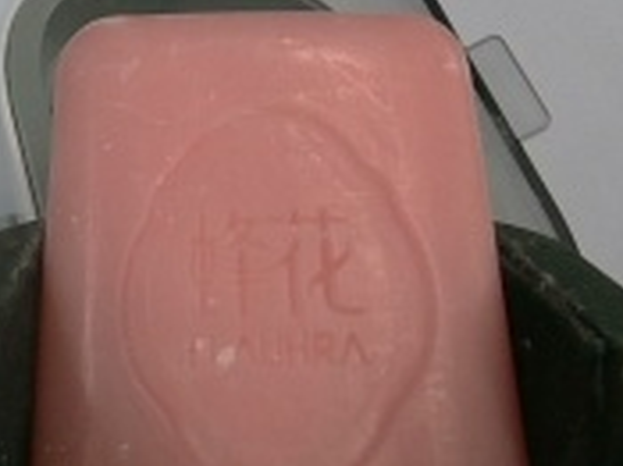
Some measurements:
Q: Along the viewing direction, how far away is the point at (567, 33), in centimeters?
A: 24.4 cm
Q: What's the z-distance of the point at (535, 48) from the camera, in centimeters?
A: 23.9 cm
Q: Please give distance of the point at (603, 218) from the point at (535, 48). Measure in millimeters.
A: 58 mm
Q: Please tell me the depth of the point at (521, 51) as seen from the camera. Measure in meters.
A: 0.238 m
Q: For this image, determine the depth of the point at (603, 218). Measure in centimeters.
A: 21.2 cm
